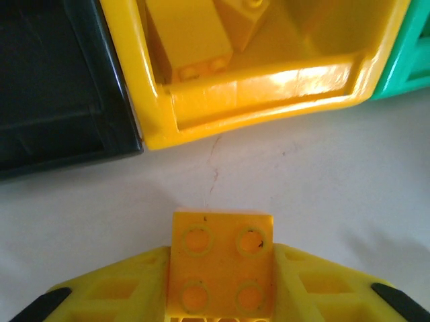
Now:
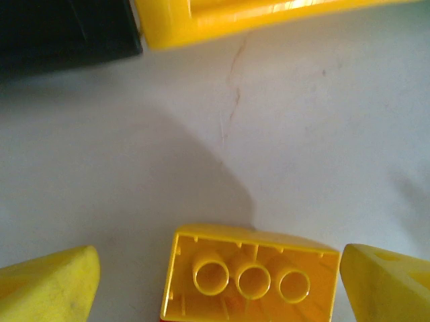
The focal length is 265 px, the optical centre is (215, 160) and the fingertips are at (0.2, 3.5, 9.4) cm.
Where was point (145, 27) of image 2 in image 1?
[145, 137]
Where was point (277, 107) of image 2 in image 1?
[247, 181]
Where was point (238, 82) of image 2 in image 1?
[216, 163]
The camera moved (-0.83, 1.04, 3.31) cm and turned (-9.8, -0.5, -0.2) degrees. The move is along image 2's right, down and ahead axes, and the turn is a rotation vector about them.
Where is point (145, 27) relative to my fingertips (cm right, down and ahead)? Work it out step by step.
Match in image 1: (145, 137)
Lens distortion: small
With the camera's turn undone = (145, 137) rotated by (9.8, 0.5, 0.2) degrees = (146, 90)
Shift in y = 90 - 27 = 63 px
Pixels from centre = 90 - 160 = -70 px
Depth = (focal length × move down - pixels from centre × move ahead) / shift = (265 × 1.04 - (-70) × 3.31) / 63 = (275.6 - (-231.7)) / 63 = 507.3 / 63 = 8.1 cm
Right of the camera = (x - centre x) × depth / focal length = (145 - 215) × 8.1 / 265 = -2.1 cm
Down from the camera = (y - centre y) × depth / focal length = (27 - 160) × 8.1 / 265 = -4.1 cm
Offset = (right, down, depth) - fingertips = (-2.1, -4.1, 8.1) - (0.2, 3.5, 9.4) = (-2.3, -7.6, -1.3) cm
Between the fingers? no
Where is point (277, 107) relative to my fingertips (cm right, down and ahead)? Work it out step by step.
Match in image 1: (247, 181)
Lens distortion: small
With the camera's turn undone = (247, 181) rotated by (9.8, 0.5, 0.2) degrees = (249, 136)
Shift in y = 136 - 107 = 29 px
Pixels from centre = 136 - 160 = -24 px
Depth = (focal length × move down - pixels from centre × move ahead) / shift = (265 × 1.04 - (-24) × 3.31) / 29 = (275.6 - (-79.44)) / 29 = 355.04 / 29 = 12.2 cm
Right of the camera = (x - centre x) × depth / focal length = (277 - 215) × 12.2 / 265 = 2.9 cm
Down from the camera = (y - centre y) × depth / focal length = (107 - 160) × 12.2 / 265 = -2.4 cm
Offset = (right, down, depth) - fingertips = (2.9, -2.4, 12.2) - (0.2, 3.5, 9.4) = (2.7, -5.9, 2.8) cm
Between the fingers? no
